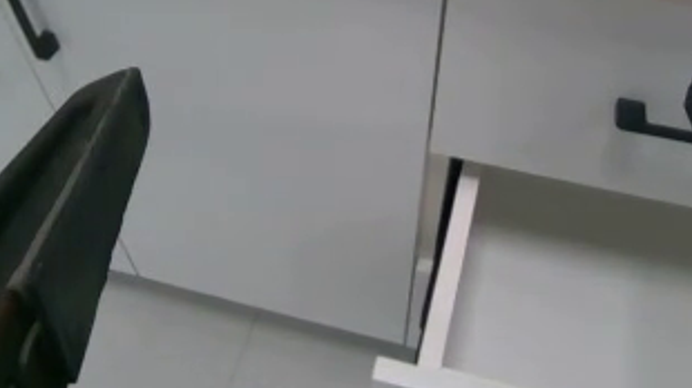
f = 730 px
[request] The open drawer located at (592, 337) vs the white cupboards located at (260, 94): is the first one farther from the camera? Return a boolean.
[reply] true
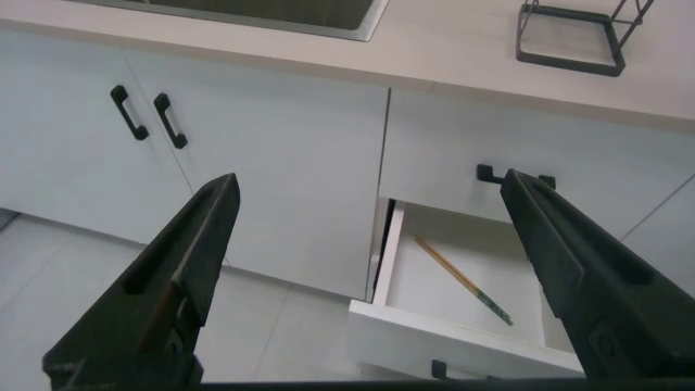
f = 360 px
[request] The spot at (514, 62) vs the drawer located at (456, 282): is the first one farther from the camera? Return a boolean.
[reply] false
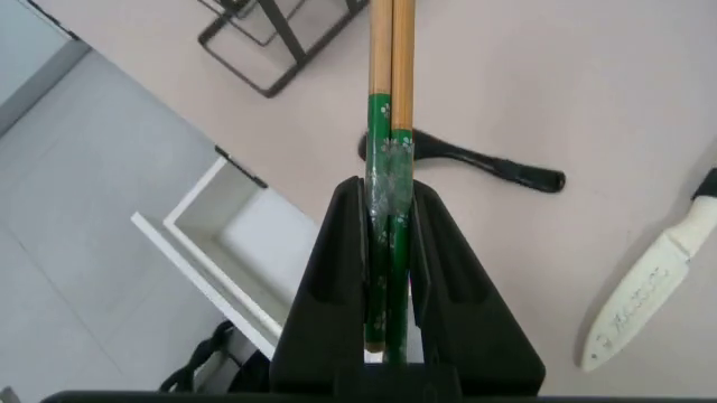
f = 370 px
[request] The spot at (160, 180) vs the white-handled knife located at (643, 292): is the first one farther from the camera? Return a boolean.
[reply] true
